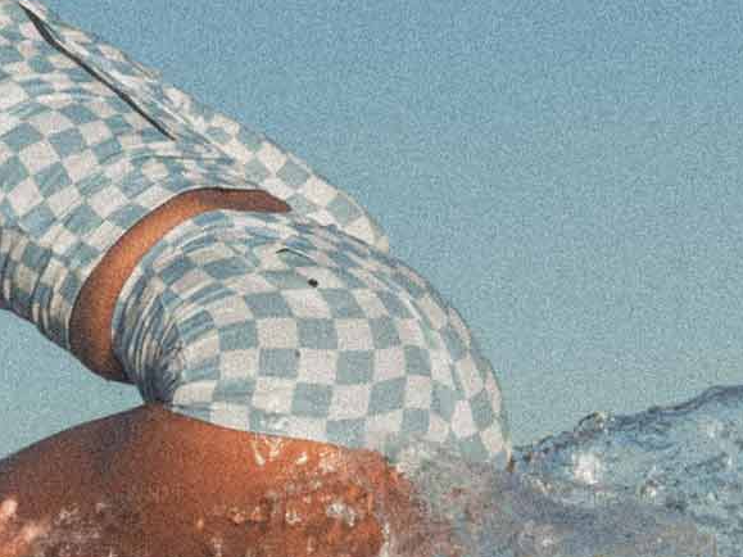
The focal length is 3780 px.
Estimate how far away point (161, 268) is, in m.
3.703
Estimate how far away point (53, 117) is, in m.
3.835
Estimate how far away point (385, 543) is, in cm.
351.5
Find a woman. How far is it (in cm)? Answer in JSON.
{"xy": [95, 276], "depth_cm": 375.5}
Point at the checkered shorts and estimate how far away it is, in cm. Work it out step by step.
Position in the image: (303, 342)
Endpoints: (125, 284), (503, 404)
Span in the image = sqrt((503 - 125)^2 + (404 - 284)^2) = 397 px
Real span: about 38.2 cm
Depth = focal length * real span / span in the image = 3780 * 38.2 / 397 = 363.7 cm
